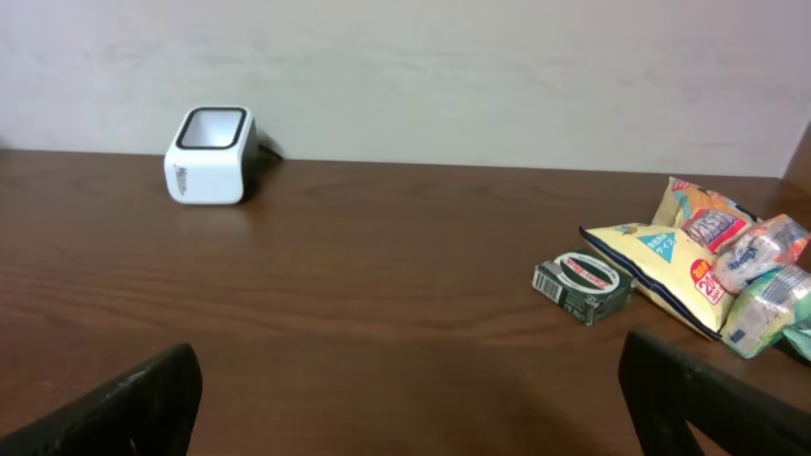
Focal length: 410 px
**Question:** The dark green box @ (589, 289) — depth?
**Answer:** 34.4 cm

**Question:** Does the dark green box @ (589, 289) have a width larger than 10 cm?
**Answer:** no

